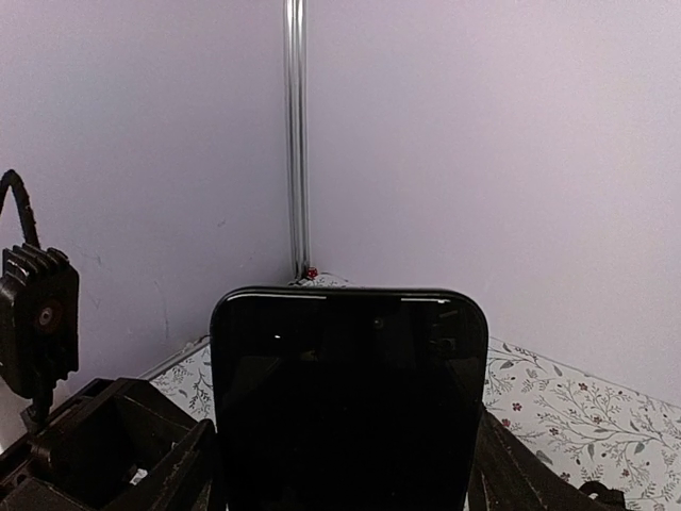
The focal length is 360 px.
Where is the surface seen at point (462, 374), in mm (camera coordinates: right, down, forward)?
(30, 30, 83)

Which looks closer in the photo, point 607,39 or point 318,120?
point 607,39

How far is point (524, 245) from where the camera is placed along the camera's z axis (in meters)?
0.540

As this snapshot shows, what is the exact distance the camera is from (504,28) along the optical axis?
1.403ft

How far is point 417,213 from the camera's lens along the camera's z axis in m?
0.644

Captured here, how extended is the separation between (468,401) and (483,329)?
0.75 inches

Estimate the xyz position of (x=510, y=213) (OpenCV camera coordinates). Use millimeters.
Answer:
(270, -64, 537)

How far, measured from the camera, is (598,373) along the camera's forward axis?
0.515m

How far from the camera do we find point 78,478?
9.8 cm

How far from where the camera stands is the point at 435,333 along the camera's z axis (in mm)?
83

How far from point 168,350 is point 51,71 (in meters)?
0.526

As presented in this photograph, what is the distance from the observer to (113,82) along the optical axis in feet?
1.343

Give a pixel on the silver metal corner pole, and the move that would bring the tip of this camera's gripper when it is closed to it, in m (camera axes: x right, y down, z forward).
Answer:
(296, 139), offset (-0.096, -0.289, 0.634)

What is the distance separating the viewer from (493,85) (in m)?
0.477

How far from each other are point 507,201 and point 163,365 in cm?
66.5

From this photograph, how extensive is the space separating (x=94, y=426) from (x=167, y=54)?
53.7cm

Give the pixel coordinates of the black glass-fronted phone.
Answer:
[350,395]

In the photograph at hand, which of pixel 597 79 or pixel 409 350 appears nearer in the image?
pixel 409 350

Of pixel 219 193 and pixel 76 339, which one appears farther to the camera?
pixel 219 193
